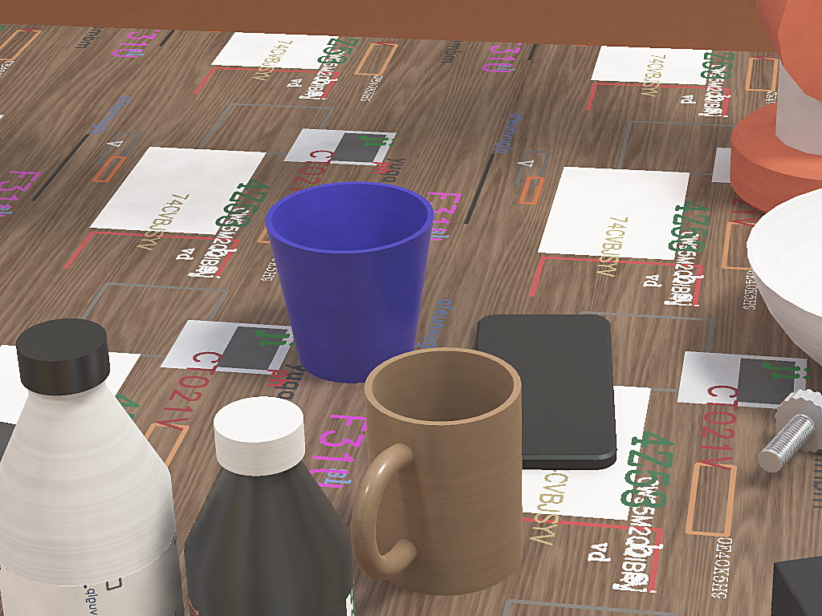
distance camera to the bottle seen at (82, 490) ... 70.1 cm
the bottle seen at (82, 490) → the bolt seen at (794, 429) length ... 39.0 cm
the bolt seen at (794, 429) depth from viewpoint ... 96.8 cm
